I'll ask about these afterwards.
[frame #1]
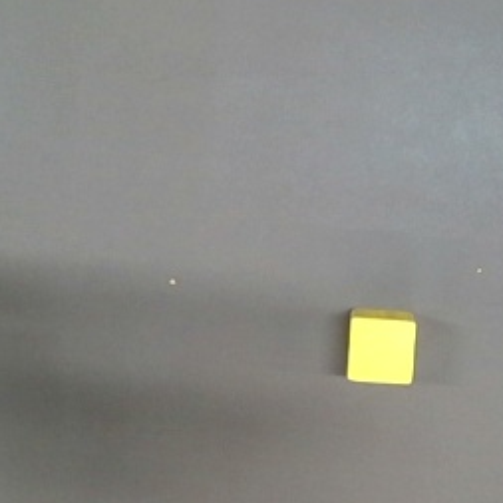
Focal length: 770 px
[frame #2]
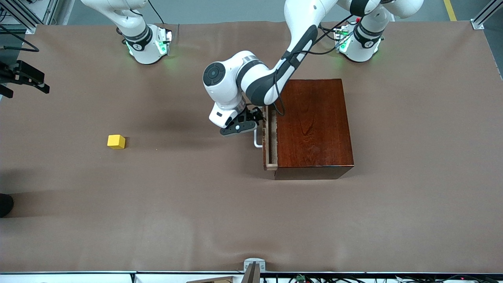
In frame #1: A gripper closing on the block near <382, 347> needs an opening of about 0.050 m.
